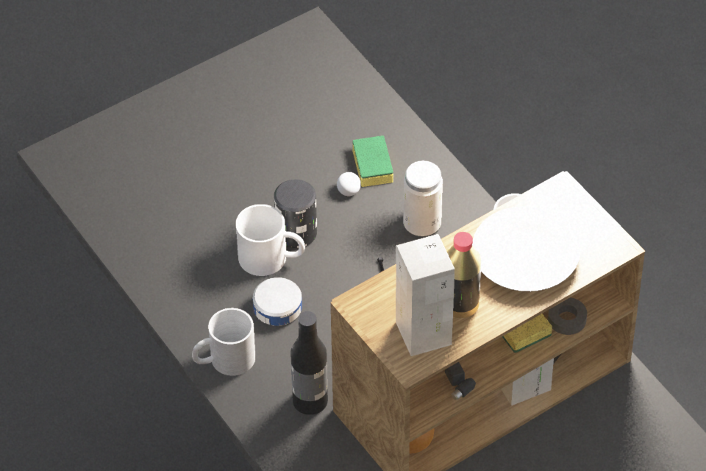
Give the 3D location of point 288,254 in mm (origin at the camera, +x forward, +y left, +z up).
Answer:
(4546, 113, -33)

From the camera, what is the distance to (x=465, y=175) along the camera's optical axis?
4691mm

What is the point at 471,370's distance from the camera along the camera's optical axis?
422.6 cm

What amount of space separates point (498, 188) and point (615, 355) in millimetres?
1223

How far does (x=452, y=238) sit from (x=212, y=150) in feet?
2.262

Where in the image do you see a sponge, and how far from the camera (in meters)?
(372, 161), 4.673 meters

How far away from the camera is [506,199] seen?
452.3cm

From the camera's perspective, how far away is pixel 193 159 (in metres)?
4.720

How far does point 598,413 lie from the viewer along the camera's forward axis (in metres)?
4.359

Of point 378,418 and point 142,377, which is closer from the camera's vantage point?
point 378,418

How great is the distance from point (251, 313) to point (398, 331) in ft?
1.556

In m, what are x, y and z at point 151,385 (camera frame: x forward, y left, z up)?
(5.278, 0.413, -0.306)

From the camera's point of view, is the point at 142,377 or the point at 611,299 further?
the point at 142,377

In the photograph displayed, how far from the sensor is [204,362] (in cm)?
440.1

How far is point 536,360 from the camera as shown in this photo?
4.237 metres

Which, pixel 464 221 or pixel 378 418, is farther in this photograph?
pixel 464 221

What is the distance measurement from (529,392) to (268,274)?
525mm

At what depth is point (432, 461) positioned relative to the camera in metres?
4.291
